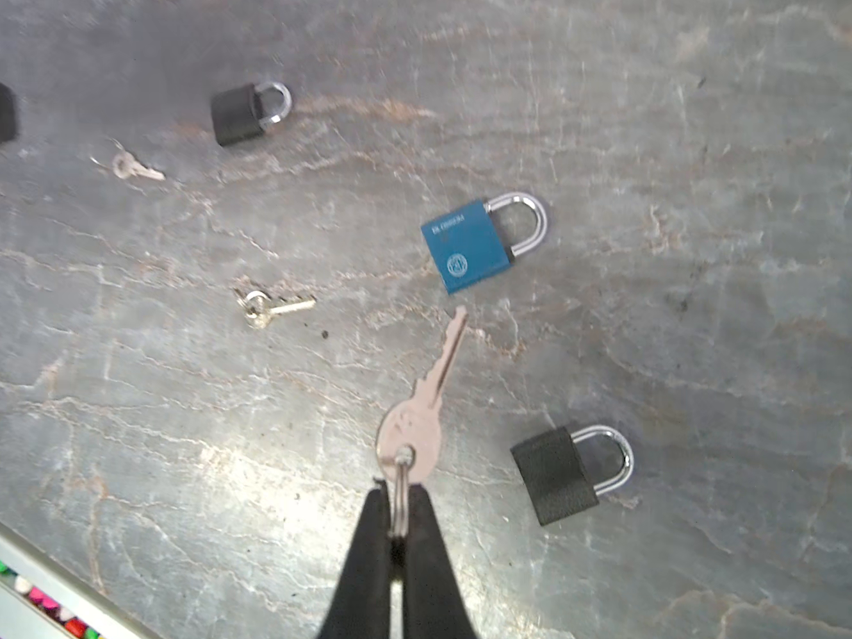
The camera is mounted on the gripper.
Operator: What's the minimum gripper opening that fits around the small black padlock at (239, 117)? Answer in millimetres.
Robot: 33 millimetres
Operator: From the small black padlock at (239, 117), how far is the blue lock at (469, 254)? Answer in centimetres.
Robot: 16.3 centimetres
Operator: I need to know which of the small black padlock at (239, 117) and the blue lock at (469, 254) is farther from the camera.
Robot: the small black padlock
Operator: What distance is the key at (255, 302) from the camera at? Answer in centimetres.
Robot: 25.0 centimetres
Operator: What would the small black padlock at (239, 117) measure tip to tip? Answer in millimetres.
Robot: 51 millimetres
